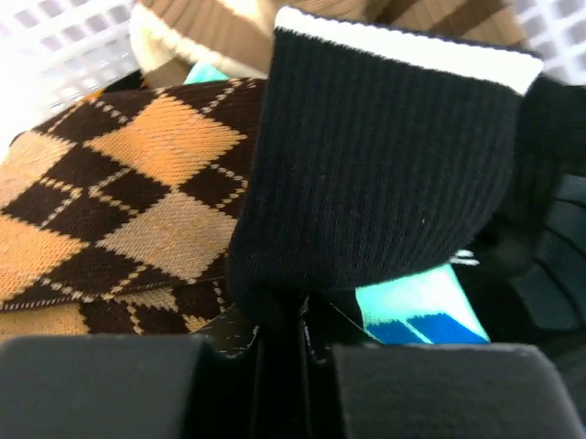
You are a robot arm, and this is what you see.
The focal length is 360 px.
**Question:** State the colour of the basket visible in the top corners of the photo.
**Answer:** white

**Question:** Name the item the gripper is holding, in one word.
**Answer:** sock

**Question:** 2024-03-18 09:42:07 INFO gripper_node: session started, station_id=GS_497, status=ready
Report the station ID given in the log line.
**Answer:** GS_497

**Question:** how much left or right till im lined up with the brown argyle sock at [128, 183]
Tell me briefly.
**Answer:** 54 mm to the left, more or less.

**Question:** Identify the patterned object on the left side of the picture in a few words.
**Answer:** a brown and orange argyle sock

